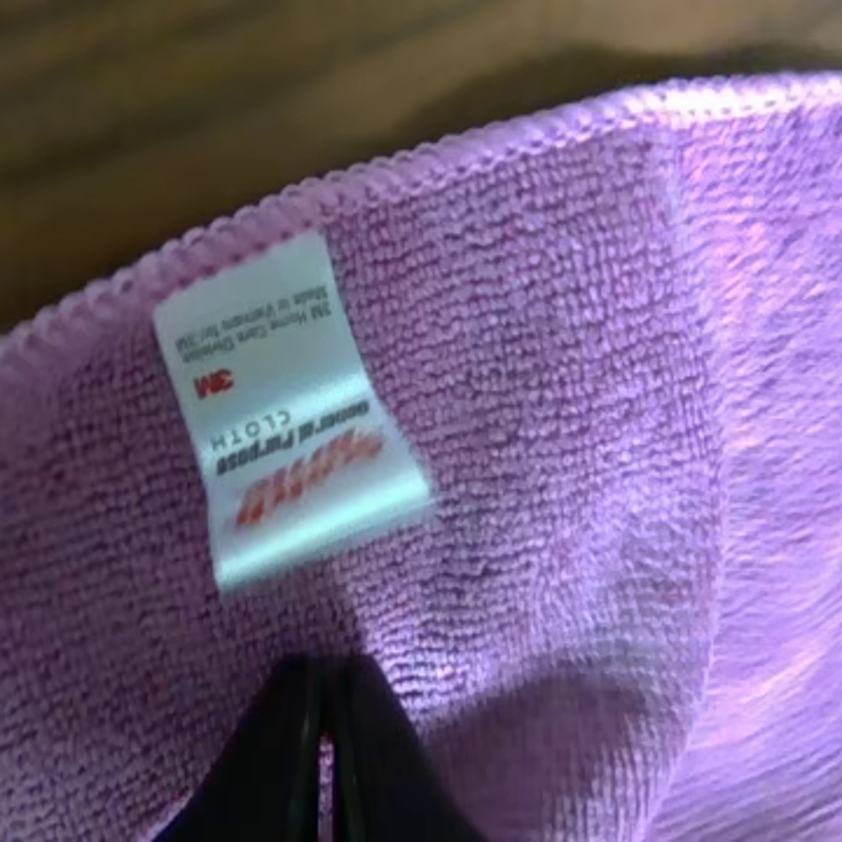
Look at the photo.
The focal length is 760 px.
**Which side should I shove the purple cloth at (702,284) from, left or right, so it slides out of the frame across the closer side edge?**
Left.

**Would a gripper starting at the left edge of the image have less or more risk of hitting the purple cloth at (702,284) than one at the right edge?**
Less.

